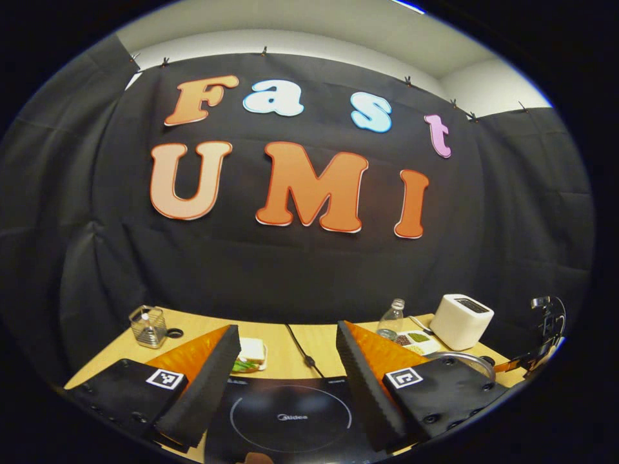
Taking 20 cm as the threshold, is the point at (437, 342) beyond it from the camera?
Yep
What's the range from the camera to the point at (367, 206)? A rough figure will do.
Somewhere near 69 cm.
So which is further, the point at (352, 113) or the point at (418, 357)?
The point at (352, 113) is the more distant one.
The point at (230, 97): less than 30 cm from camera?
Nope
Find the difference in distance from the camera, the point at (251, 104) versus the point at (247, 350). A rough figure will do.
Looks like 21 cm.
